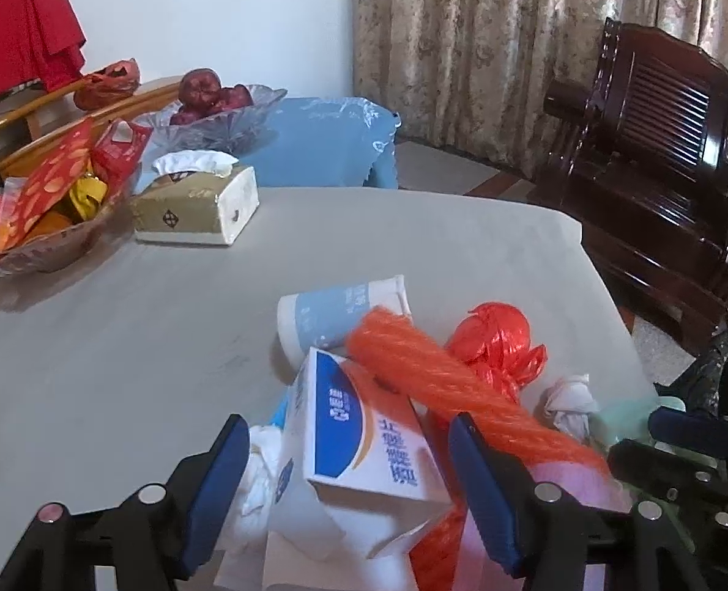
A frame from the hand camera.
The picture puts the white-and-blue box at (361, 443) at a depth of 128 mm.
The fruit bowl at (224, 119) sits 467 mm from the camera.
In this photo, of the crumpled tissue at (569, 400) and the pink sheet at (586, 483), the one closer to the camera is the pink sheet.
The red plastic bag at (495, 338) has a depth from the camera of 214 mm.
